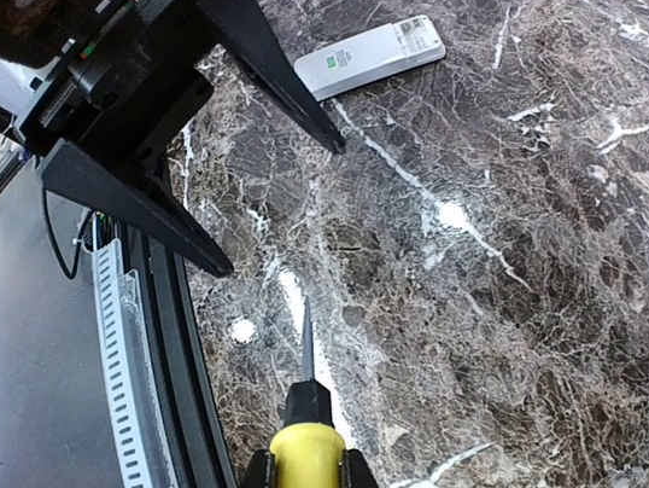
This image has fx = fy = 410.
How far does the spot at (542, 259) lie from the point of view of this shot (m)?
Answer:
I'd say 0.24 m.
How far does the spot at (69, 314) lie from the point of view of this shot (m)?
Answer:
I'd say 0.41 m.
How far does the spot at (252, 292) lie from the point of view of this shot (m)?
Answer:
I'd say 0.32 m.
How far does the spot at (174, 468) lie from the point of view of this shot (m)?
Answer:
I'd say 0.29 m.
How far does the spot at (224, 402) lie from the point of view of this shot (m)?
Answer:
I'd say 0.29 m.
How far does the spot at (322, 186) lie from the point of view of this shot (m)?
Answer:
I'd say 0.33 m.
